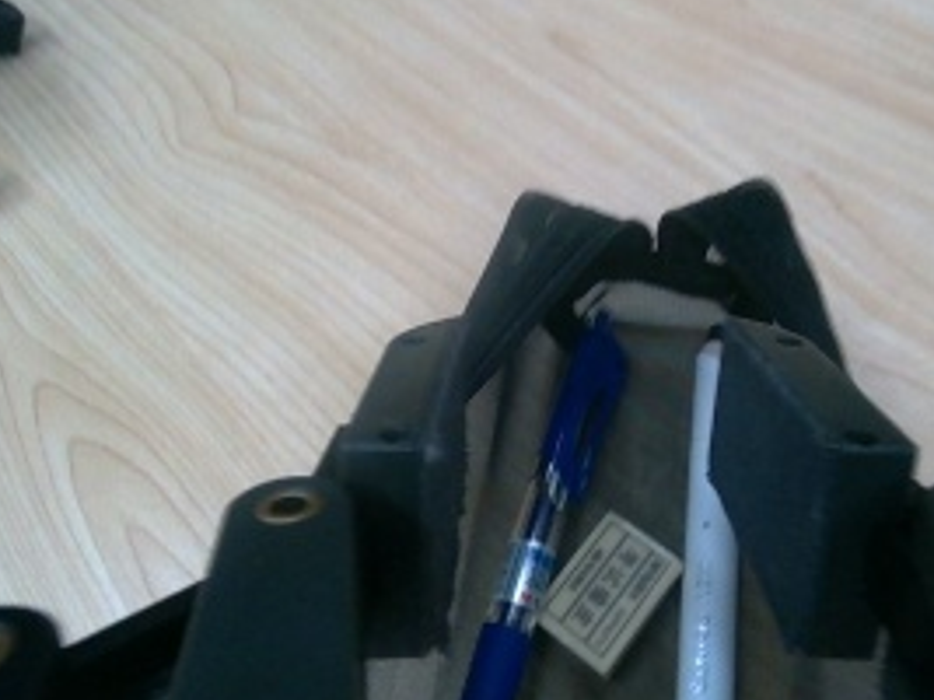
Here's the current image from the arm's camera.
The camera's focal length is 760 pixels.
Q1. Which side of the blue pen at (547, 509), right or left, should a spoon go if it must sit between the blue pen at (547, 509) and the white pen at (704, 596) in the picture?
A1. right

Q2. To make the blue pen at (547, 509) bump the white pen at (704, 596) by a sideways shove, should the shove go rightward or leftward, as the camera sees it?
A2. rightward

